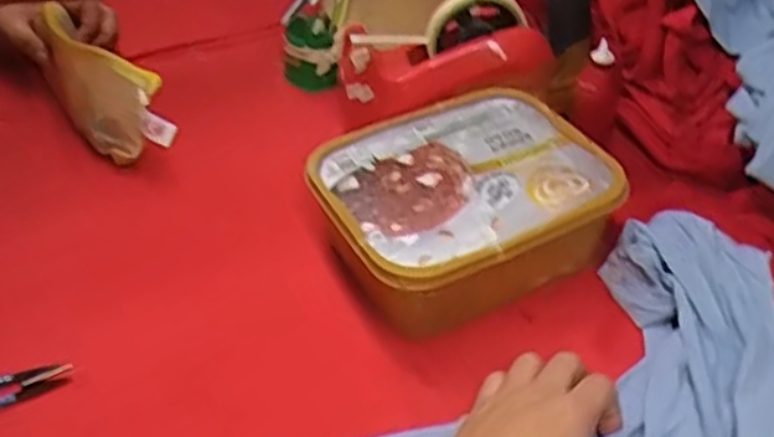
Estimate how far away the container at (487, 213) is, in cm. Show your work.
Opposite edges: (346, 266), (609, 155)
True span ≈ 21.2 cm
Span in the image = √((609 - 346)² + (266 - 155)²) = 285 px
Focal length ≈ 820 px
Depth = focal length · true span / span in the image = 820 · 21.2 / 285 = 61.0 cm
